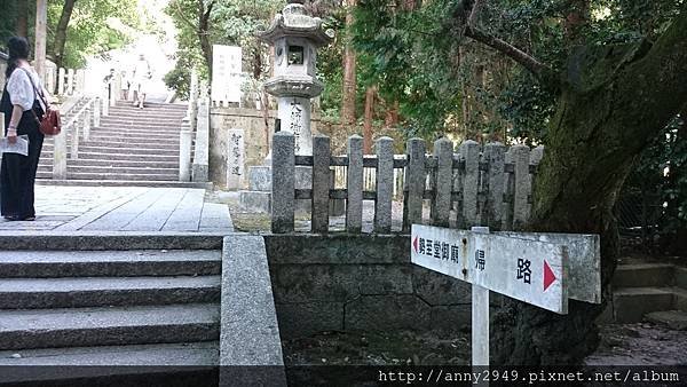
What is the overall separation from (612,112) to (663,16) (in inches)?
123

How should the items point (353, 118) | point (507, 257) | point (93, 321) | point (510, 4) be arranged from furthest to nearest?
point (353, 118) > point (510, 4) > point (93, 321) > point (507, 257)

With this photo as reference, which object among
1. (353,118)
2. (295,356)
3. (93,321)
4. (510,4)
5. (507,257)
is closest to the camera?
(507,257)

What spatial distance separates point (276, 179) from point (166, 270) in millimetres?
1296

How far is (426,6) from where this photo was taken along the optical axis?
693cm

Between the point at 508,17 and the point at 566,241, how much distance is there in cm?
511

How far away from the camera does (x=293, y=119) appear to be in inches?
337

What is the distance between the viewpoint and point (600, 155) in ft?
12.3

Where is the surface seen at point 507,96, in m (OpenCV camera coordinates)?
(2.34, -1.38, 7.07)

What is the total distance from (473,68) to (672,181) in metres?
3.30

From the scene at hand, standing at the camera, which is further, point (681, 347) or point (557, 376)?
point (681, 347)

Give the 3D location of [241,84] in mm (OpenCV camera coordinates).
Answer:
(-3533, -3770, 17141)

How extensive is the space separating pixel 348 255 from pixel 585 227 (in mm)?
2165

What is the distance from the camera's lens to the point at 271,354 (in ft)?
9.37

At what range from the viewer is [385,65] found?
25.7 feet

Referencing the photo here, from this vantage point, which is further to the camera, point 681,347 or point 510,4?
point 510,4

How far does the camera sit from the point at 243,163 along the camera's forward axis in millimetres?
12656

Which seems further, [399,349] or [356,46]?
[356,46]

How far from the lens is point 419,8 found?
25.0 feet

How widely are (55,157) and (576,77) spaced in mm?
11714

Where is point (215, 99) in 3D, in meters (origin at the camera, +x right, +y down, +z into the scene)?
(-4.39, -3.25, 17.09)

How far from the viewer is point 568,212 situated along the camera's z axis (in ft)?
13.2

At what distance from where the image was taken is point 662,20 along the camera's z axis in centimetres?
586
